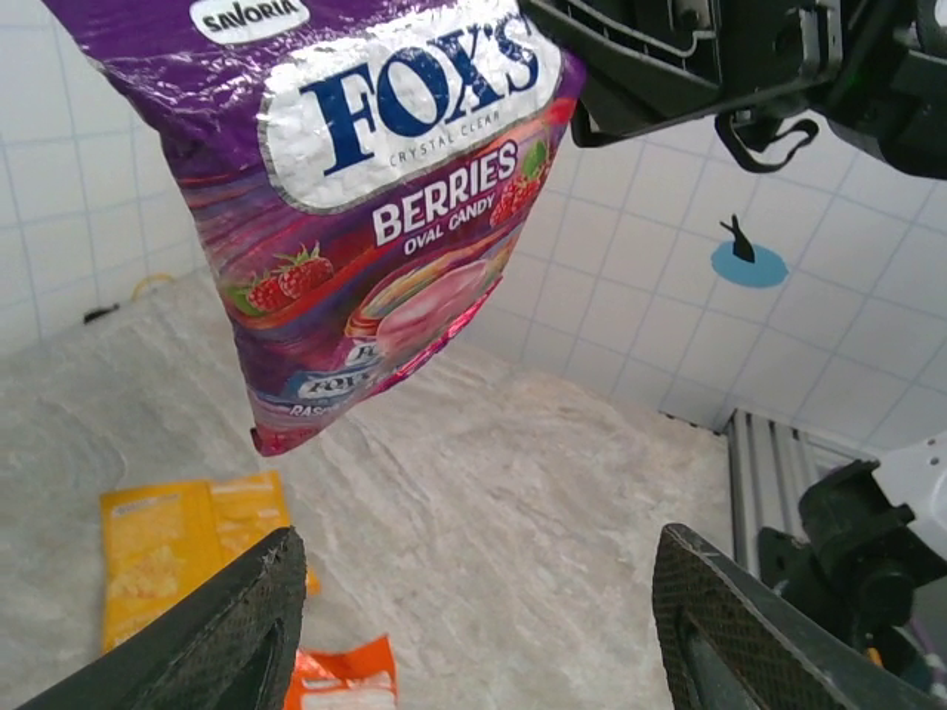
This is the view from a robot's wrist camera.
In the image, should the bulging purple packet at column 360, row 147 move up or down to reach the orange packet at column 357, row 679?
Down

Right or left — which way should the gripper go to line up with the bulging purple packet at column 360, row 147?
Left

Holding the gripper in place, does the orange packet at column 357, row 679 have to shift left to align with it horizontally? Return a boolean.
False

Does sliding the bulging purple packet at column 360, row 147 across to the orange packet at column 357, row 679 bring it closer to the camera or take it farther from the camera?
Farther

